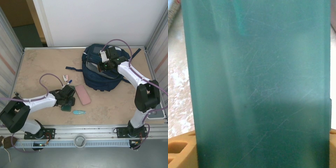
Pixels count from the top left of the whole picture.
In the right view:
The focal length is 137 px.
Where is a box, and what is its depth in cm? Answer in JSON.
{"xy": [256, 87], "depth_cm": 6.1}
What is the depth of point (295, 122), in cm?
6.2
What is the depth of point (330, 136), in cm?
6.9
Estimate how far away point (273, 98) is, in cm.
6.1
